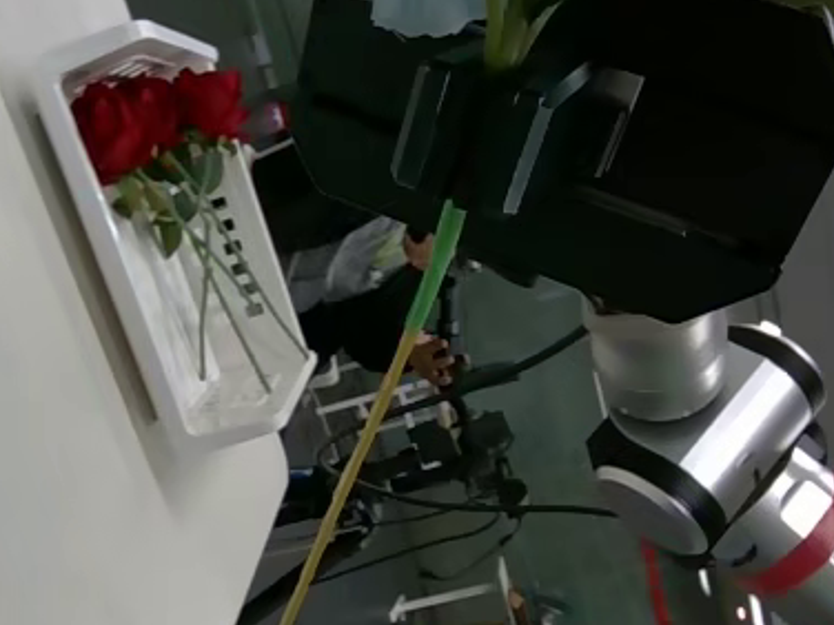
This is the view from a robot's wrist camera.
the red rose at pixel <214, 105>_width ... 5.9 centimeters
